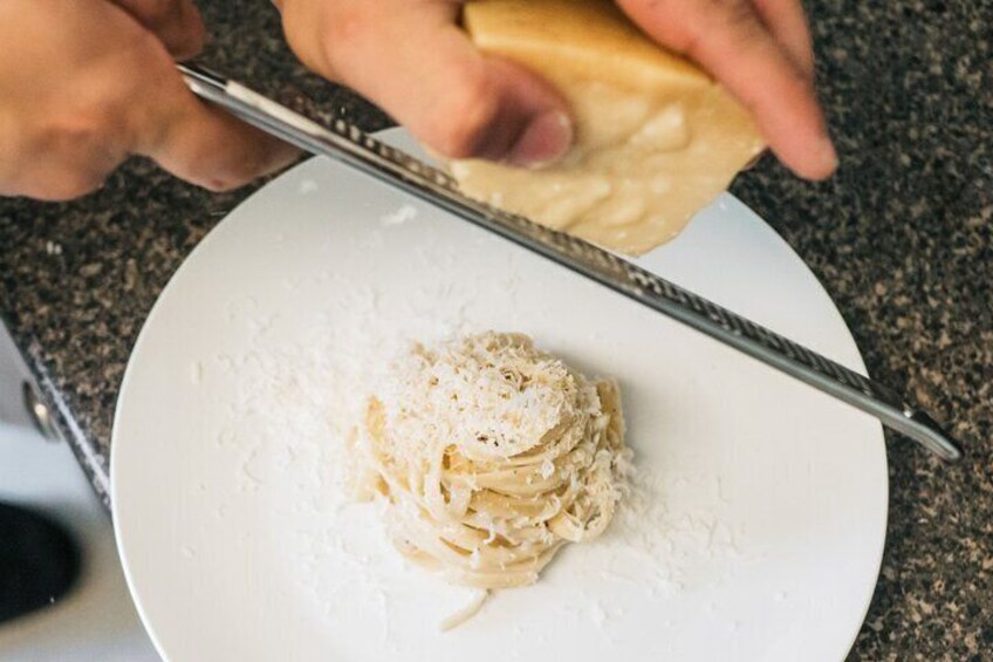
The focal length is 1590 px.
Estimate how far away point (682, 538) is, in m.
0.523
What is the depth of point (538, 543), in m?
0.525
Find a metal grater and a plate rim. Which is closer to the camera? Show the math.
Metal grater: pixel (572, 258), depth ~ 43.4 cm
Plate rim: pixel (403, 132), depth ~ 56.8 cm
Comparison: 43.4 < 56.8
Closer to the camera: metal grater
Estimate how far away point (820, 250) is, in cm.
59.5
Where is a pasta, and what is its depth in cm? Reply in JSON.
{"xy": [492, 457], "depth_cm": 52.5}
